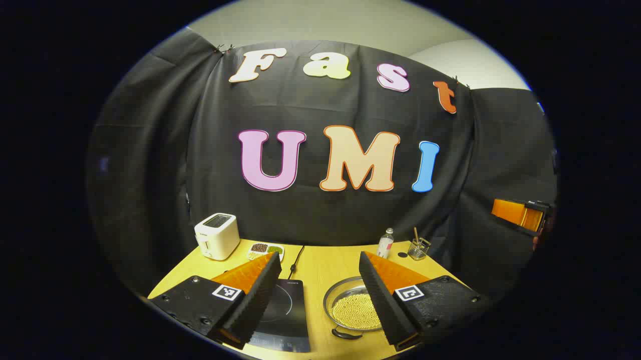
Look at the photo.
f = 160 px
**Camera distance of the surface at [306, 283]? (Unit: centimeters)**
46.8 cm

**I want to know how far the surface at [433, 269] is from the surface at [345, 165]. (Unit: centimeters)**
70.5 cm

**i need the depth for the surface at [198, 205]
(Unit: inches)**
27.2 in

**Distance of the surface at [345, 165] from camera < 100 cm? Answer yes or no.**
Yes

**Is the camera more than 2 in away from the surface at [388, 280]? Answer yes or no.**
Yes

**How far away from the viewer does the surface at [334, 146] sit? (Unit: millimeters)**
642 mm

